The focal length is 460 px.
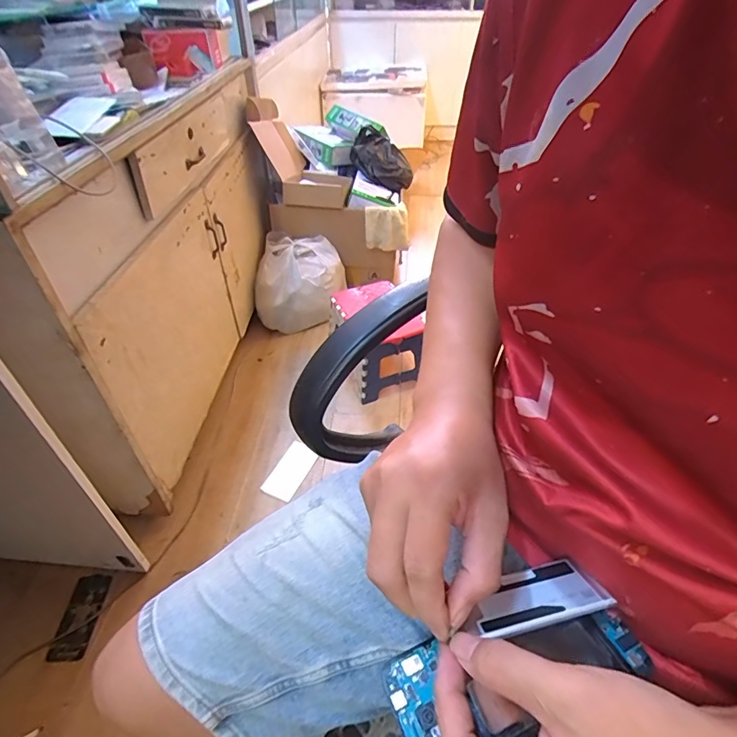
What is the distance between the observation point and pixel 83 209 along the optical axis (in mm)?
723

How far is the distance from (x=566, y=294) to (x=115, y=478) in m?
0.945

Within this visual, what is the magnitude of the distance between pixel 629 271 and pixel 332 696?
38.2 cm

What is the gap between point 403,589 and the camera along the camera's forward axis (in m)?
0.261

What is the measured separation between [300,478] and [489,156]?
96.1 centimetres

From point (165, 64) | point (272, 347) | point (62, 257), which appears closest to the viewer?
point (62, 257)

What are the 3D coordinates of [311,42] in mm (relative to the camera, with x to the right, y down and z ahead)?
(-277, -1594, 2236)

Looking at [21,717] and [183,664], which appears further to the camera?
[21,717]

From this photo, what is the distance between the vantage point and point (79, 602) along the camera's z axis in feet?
3.100

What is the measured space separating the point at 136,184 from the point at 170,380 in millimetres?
433

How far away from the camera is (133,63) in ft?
3.358

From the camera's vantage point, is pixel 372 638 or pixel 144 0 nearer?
pixel 372 638

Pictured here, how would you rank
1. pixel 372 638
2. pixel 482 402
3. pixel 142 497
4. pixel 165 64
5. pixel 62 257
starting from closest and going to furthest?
1. pixel 482 402
2. pixel 372 638
3. pixel 62 257
4. pixel 142 497
5. pixel 165 64

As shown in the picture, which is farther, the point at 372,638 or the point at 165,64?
the point at 165,64

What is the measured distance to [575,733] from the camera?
0.202m

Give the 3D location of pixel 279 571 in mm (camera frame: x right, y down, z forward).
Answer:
(-76, 174, 392)

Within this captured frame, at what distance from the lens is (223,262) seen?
1293 mm

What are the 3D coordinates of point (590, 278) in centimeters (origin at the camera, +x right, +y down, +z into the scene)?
(11.6, -4.7, 23.9)

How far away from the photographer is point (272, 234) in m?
1.599

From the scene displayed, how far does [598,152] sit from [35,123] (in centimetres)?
86.5

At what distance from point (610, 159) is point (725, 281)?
74 mm

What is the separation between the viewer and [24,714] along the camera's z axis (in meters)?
0.799

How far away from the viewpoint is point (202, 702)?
37.4 cm
